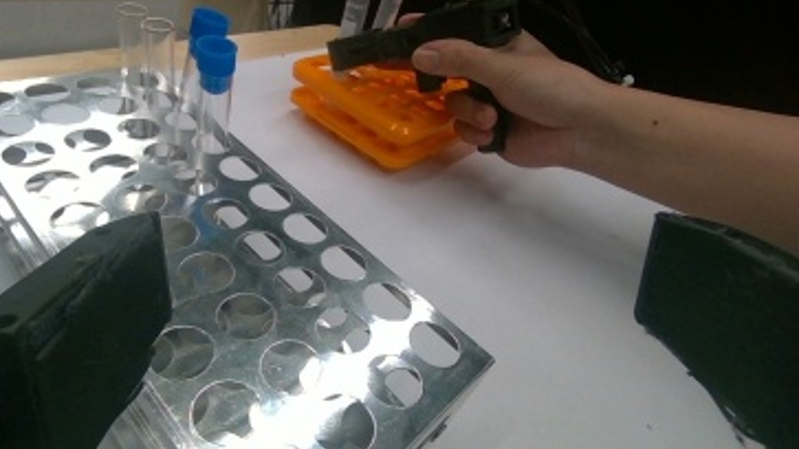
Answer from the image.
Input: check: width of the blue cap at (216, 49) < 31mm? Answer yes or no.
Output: Yes
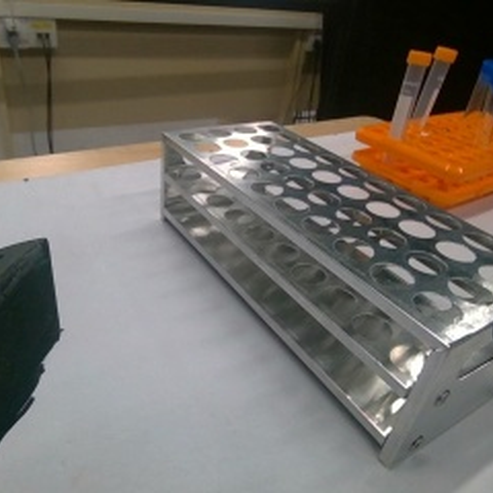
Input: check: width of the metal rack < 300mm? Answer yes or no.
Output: Yes
